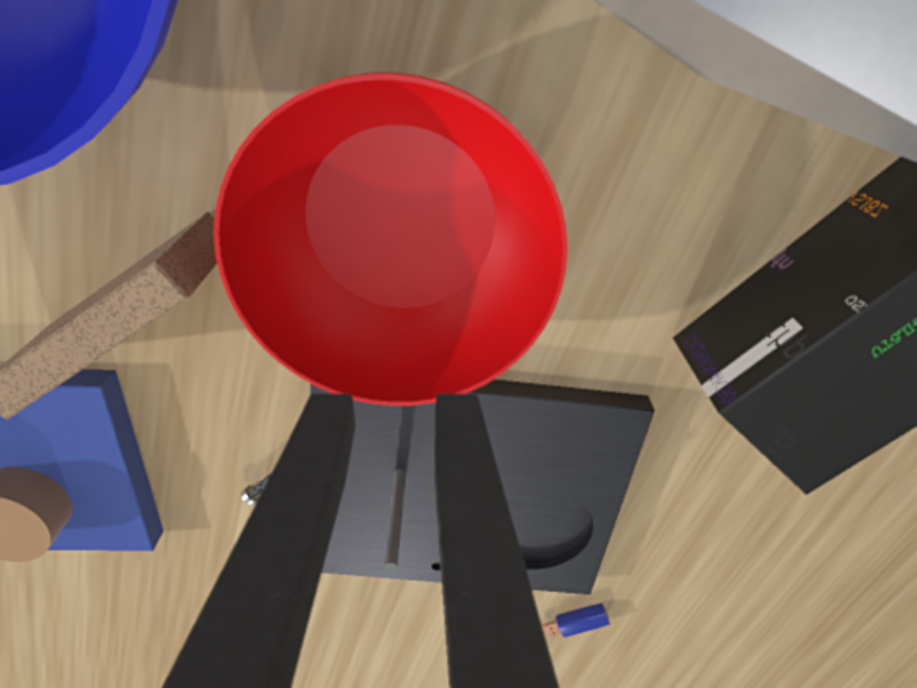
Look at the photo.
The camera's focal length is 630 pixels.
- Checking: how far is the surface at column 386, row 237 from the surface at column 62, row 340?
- 95 millimeters
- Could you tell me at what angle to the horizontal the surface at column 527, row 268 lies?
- 58°
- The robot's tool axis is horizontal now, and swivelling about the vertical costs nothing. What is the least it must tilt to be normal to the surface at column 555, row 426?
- 90°
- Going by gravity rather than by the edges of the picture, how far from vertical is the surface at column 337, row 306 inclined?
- 43°
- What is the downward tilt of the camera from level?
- 60°
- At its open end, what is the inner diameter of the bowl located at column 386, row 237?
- 91 millimeters
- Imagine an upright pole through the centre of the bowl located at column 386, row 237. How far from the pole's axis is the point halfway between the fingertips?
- 11 millimeters
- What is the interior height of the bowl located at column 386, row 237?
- 31 millimeters
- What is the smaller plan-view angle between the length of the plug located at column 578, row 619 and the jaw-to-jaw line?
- 24°
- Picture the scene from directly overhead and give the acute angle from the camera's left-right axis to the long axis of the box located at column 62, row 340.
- 33°
